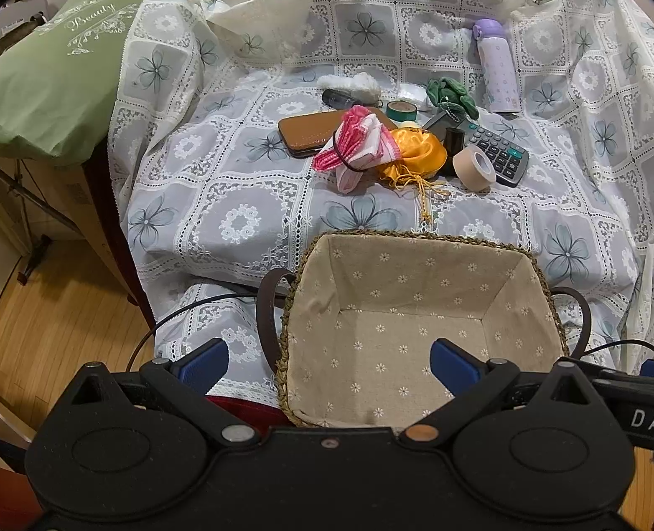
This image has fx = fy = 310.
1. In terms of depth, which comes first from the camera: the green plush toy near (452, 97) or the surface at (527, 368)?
the surface at (527, 368)
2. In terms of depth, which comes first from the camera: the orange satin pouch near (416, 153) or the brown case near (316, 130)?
the orange satin pouch
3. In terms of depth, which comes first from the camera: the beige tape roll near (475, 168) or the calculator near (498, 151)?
the beige tape roll
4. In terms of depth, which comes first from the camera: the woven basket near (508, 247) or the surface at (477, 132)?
the woven basket near (508, 247)
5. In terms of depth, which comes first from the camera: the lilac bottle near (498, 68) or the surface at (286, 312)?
the surface at (286, 312)
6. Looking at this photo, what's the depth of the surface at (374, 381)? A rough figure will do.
27 centimetres
